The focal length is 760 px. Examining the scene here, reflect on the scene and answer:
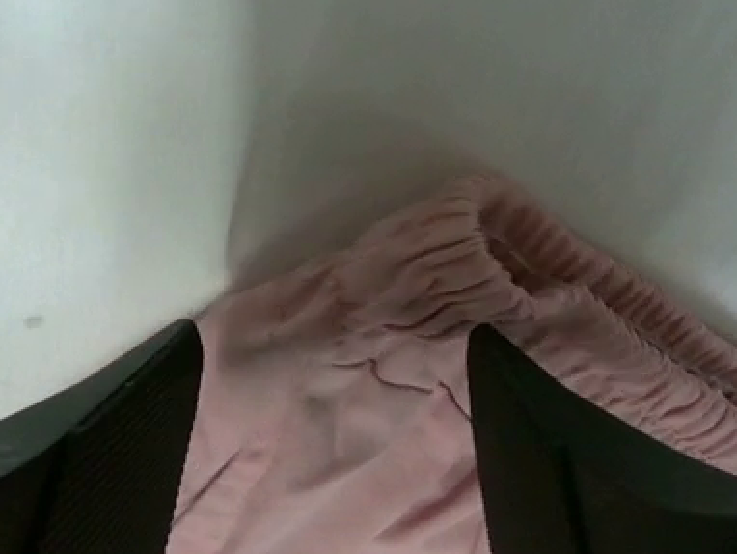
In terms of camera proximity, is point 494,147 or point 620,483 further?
point 494,147

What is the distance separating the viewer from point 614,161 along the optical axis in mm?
137

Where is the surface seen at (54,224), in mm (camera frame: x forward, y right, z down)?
(150, -63, -10)

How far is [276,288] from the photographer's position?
0.505 ft

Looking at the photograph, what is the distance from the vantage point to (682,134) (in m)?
0.132

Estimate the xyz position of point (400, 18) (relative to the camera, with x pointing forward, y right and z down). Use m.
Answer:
(0.118, 0.005, -0.041)

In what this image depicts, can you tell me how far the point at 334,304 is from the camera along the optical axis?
150 mm

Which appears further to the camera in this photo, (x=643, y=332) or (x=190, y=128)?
(x=643, y=332)

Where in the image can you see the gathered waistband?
[595, 292]

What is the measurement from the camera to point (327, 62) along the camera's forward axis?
0.124 m

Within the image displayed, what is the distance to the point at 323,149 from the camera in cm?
13.6

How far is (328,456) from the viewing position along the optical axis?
17.4cm

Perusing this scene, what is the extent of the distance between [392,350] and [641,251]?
5.4 cm

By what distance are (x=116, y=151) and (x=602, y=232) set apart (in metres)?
0.094

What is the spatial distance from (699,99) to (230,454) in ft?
0.409

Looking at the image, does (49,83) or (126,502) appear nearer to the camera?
(126,502)

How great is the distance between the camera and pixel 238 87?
128mm

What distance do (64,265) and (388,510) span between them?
94mm
